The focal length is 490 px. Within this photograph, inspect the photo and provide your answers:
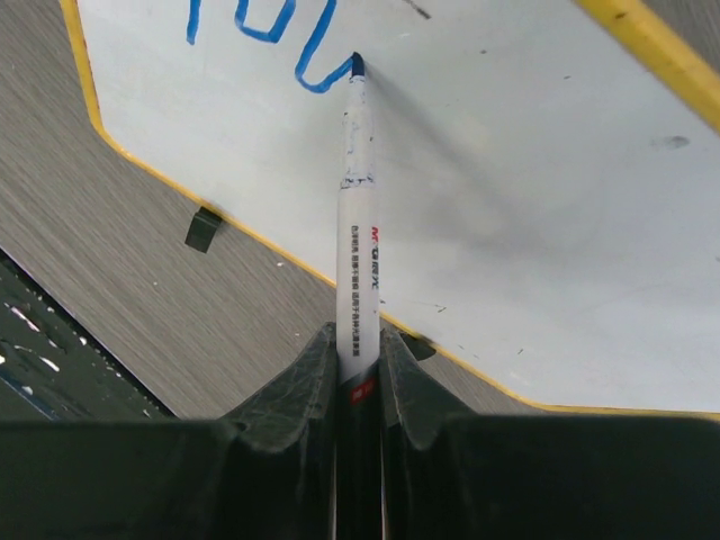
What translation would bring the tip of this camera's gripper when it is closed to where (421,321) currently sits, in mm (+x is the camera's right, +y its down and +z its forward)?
(34, 8, 117)

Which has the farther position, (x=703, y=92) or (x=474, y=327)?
(x=474, y=327)

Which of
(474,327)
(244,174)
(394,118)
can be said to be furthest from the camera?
(474,327)

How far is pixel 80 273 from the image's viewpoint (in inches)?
11.69

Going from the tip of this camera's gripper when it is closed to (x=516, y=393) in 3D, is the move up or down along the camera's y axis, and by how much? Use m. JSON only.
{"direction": "down", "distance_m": 0.057}

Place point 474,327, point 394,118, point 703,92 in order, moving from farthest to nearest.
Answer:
point 474,327 → point 394,118 → point 703,92

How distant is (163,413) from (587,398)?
0.271 metres

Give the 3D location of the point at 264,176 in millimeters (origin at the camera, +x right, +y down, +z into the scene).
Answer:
(-39, -39, 203)

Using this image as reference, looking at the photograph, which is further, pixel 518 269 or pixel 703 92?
pixel 518 269

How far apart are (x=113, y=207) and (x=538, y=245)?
238 millimetres

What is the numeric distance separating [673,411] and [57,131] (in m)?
0.342

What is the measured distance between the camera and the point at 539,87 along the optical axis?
10.6 cm

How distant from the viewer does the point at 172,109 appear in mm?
190

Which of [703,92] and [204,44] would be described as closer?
[703,92]

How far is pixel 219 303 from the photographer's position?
30.8 centimetres

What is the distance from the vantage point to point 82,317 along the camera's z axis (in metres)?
0.308

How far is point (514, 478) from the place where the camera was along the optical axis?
0.031 meters

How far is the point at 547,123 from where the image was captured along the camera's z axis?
114mm

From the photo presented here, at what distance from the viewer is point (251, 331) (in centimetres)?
31.5

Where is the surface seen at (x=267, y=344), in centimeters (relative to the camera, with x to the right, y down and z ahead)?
(-6.0, 4.9, 32.0)

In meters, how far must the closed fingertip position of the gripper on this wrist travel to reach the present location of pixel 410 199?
0.052

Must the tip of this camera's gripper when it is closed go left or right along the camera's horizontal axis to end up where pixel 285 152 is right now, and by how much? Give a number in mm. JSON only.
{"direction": "left", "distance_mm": 27}

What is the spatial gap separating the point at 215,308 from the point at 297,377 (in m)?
0.223

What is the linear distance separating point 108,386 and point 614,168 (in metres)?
0.328

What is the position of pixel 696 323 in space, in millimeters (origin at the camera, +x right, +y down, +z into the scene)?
(109, 17, 154)

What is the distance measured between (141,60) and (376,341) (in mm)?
131

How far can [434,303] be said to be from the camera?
23.9 centimetres
